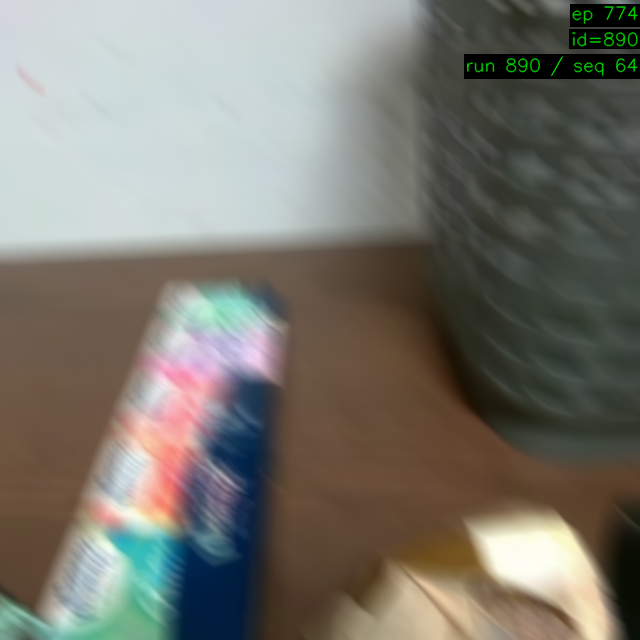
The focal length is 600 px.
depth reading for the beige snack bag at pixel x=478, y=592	8.1 inches
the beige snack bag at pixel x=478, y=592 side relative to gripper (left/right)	Right
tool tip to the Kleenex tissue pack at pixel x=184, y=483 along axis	5.3 inches
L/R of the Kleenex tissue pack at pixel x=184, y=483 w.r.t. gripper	Left
